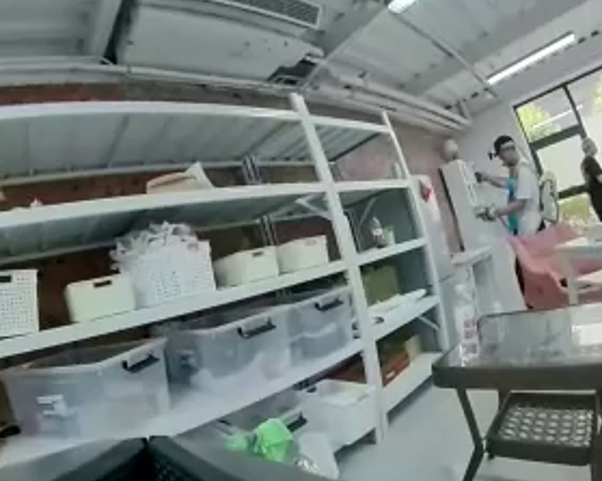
1. Need depth of pixel (221, 410) from the camera. Answer in a sentence.
Pixel (221, 410) has a depth from the camera of 1.10 m.
2. Is pixel (78, 186) farther from the camera than pixel (134, 106), or is it the other way around? Answer in a sentence.
Of pixel (78, 186) and pixel (134, 106), the camera is farther from pixel (78, 186).
3. Is the gap between the camera and pixel (432, 171) smaller than 6 m? Return a boolean.
True
4. What's the depth to pixel (16, 348)? Answer in a sentence.
In this image, the depth of pixel (16, 348) is roughly 0.67 m.
5. Pixel (190, 201): less than 0.6 m from camera? Return a boolean.
False
6. Pixel (221, 410) from pixel (190, 201), distance? Answer in a sentence.
The distance from pixel (221, 410) to pixel (190, 201) is 0.82 m.
